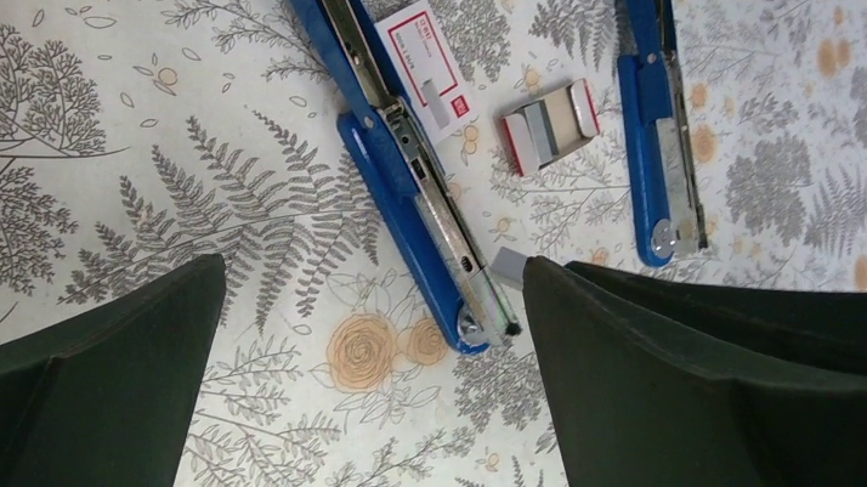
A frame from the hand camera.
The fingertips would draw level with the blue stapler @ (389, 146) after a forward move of 9.4 cm.
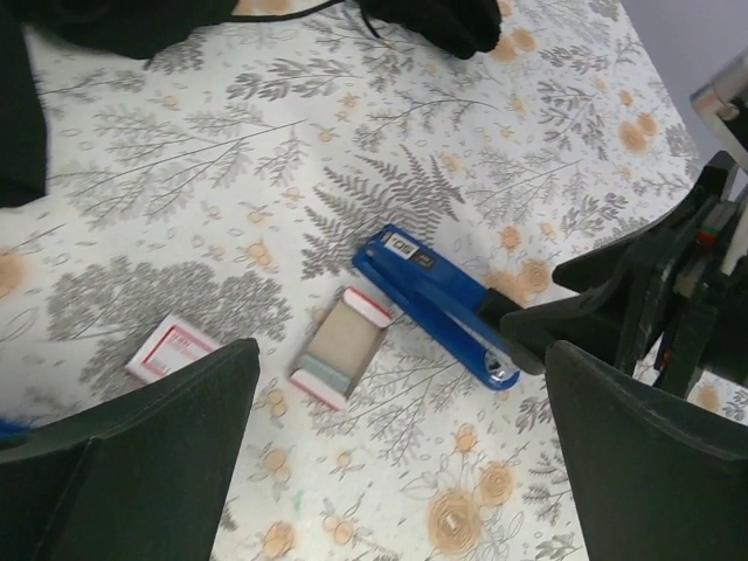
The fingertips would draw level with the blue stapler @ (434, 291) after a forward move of 12.9 cm.
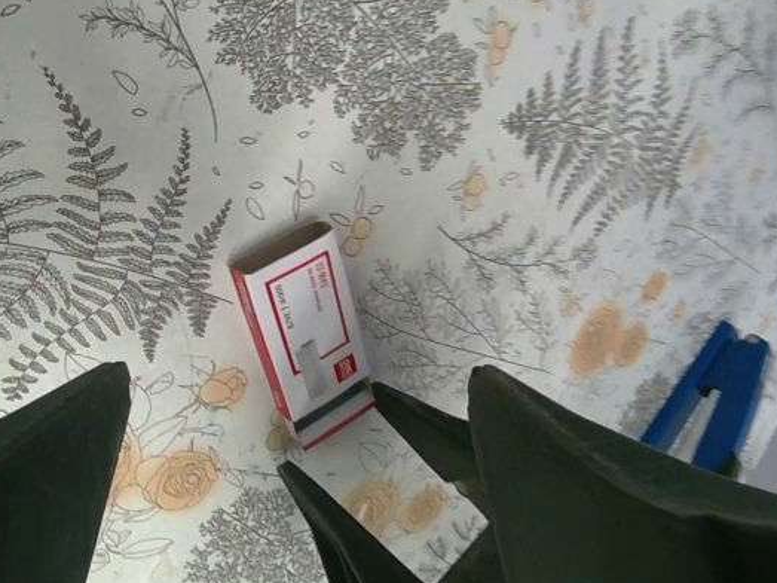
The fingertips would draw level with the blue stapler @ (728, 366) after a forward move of 16.4 cm.
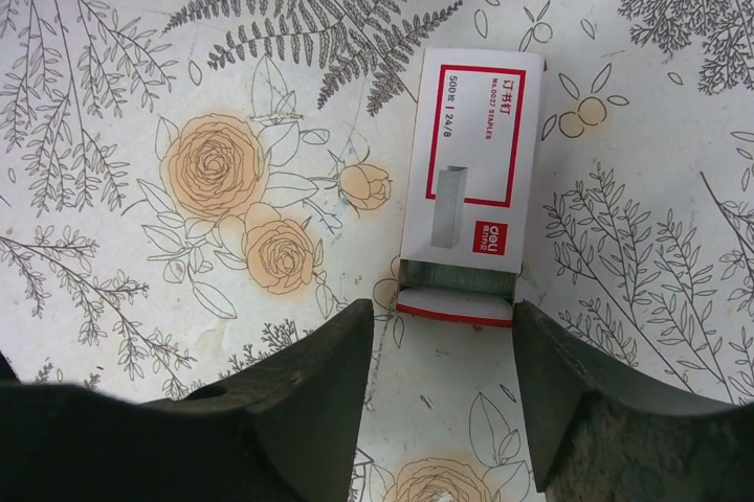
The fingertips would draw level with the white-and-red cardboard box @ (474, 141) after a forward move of 3.7 cm.
